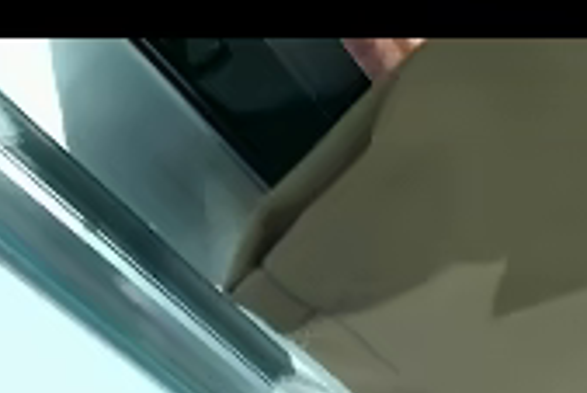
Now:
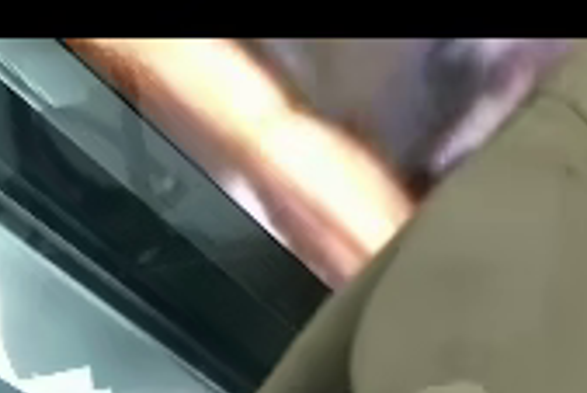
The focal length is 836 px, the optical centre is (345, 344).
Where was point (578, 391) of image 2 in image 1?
out of view
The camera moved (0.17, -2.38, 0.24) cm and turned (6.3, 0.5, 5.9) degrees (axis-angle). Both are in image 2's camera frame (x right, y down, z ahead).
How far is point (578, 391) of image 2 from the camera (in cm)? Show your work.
Match in image 1: out of view, so can't triangulate
Depth by eye ≈ 20.6 cm
